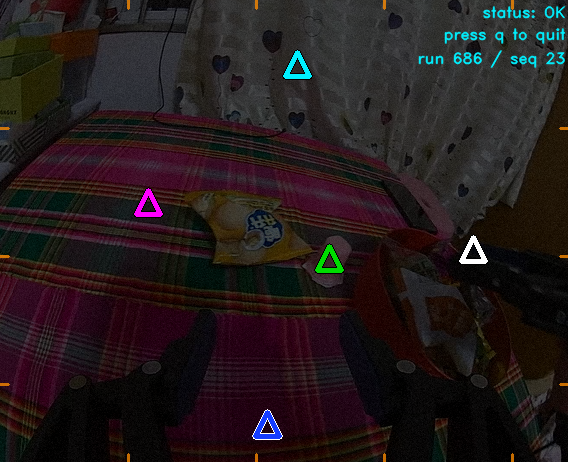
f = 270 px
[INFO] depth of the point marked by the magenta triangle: 0.280 m
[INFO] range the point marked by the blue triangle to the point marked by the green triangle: 0.162 m
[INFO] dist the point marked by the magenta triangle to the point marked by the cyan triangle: 0.481 m
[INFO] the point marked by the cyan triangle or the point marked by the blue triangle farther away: The point marked by the cyan triangle
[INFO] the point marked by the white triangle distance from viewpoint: 0.171 m
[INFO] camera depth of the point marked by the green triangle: 0.255 m
